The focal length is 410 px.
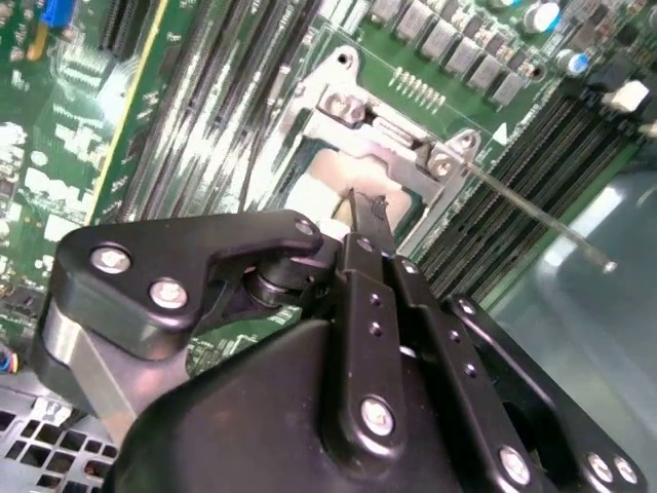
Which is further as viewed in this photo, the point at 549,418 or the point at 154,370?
the point at 549,418

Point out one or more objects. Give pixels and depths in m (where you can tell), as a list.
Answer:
- thin wire locking lever (533,211)
- cpu (314,185): 0.155 m

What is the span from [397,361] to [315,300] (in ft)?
0.138

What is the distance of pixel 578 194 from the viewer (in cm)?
16.6

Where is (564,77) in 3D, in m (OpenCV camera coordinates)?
(0.085, -0.060, 0.144)

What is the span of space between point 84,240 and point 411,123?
0.114 metres

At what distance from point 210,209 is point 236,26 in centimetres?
6.7

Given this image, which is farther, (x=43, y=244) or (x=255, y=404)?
(x=43, y=244)

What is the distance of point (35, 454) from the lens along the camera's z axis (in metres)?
0.221

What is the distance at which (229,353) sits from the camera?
20.5cm

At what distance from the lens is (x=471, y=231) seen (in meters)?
0.174

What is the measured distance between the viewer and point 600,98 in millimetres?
138

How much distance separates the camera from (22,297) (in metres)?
0.176

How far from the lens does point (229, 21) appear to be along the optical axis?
0.431ft

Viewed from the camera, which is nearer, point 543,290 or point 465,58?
point 465,58

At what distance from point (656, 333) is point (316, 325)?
11.8 cm

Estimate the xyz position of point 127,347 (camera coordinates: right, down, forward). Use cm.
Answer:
(-3.3, 1.7, 6.7)

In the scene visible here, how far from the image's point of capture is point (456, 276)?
185mm
